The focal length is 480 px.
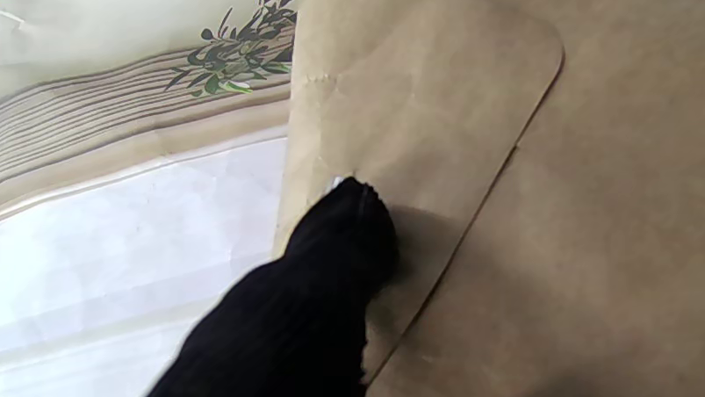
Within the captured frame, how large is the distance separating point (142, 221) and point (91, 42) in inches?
21.64

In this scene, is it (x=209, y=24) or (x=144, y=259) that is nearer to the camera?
(x=144, y=259)

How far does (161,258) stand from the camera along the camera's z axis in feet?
2.110

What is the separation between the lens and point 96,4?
112.7 centimetres

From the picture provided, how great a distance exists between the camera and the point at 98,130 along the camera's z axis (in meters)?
0.858

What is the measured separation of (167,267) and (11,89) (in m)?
0.684

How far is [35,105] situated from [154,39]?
0.249 metres

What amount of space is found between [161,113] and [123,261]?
0.269 m

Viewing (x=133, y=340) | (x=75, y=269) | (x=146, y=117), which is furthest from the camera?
(x=146, y=117)

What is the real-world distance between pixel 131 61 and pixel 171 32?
3.67 inches

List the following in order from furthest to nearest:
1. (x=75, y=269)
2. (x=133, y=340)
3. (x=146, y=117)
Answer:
(x=146, y=117), (x=75, y=269), (x=133, y=340)

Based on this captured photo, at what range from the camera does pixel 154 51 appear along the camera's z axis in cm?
96.3

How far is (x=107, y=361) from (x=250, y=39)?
0.570m

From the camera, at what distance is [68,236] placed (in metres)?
0.739

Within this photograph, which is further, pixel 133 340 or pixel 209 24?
pixel 209 24

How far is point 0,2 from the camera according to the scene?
1295mm

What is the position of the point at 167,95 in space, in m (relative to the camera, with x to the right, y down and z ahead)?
(-0.296, -0.164, 0.855)

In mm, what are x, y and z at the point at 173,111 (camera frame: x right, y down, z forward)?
(-276, -132, 822)

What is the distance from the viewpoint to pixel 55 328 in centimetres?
64.9

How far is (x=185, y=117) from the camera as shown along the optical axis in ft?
2.640

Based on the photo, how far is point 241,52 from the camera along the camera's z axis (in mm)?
877

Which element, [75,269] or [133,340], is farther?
[75,269]

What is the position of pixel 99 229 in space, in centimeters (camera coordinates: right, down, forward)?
(-34.7, 4.7, 71.9)
